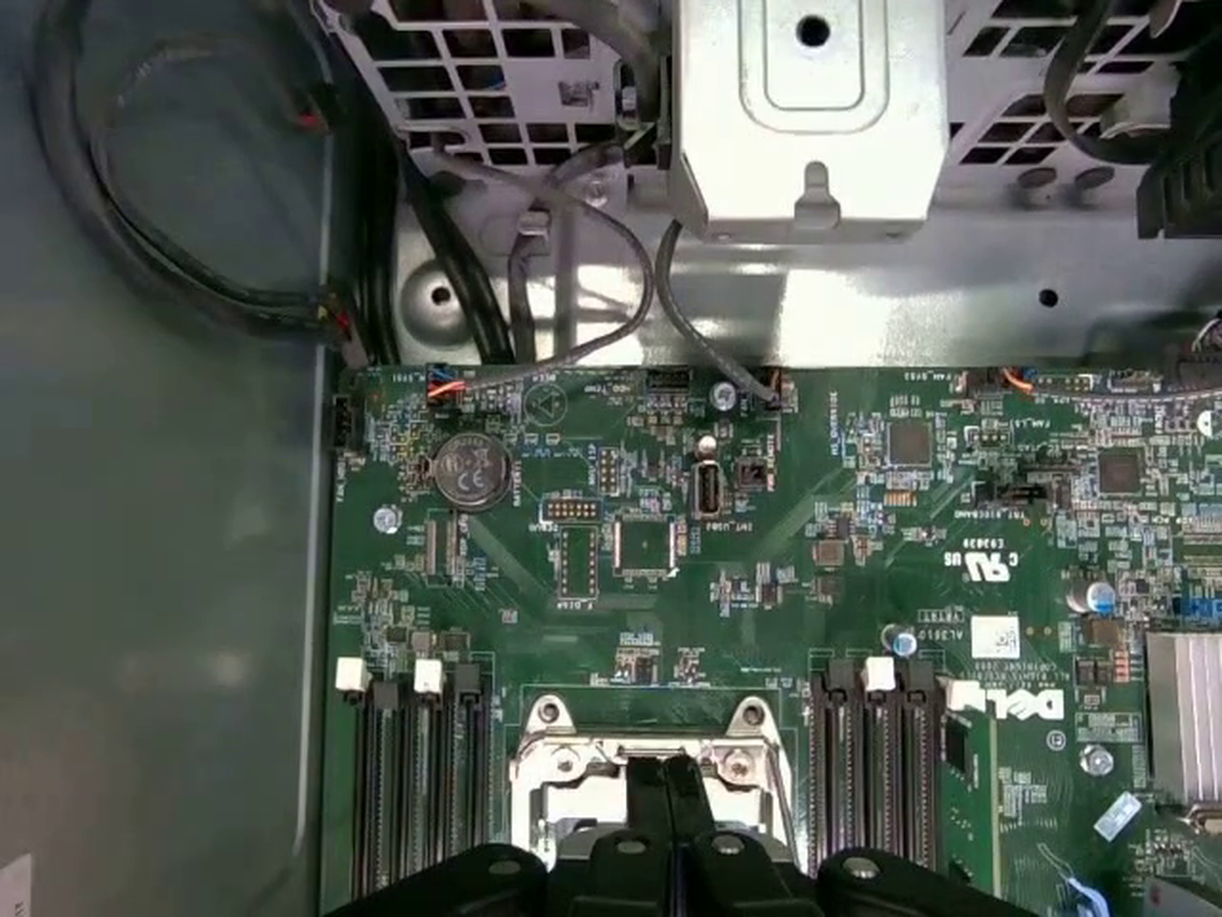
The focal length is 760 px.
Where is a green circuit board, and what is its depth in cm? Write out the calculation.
Pixel: (646, 545)
Opposite edges: (329, 638), (1143, 641)
Span in pixels = sqrt((1143 - 329)**2 + (641 - 638)**2) = 814 px
Physical span ~ 22.4 cm
Distance from the camera = focal length * physical span / span in pixels = 760 * 22.4 / 814 = 20.9 cm
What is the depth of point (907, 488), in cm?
20.9
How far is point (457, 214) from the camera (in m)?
0.238
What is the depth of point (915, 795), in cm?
19.9
